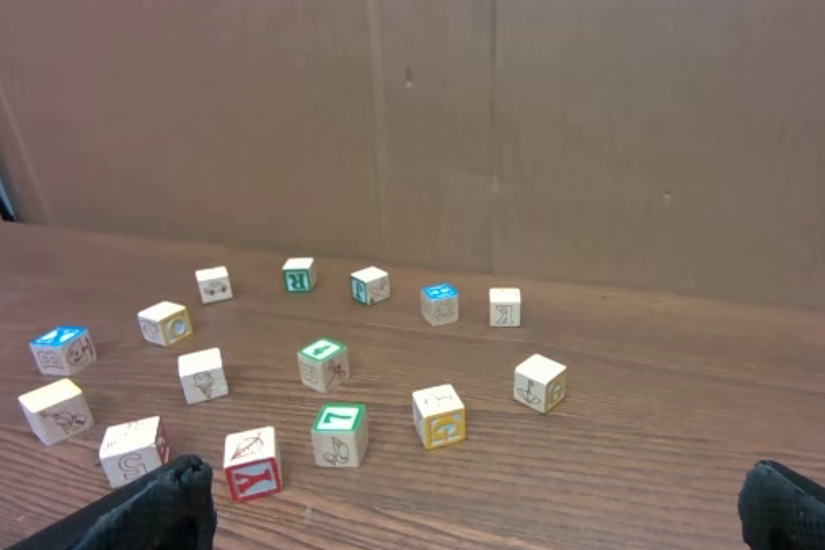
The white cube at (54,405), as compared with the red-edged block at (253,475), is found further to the left in the image.
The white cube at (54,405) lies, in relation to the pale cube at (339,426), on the left side of it in the image.
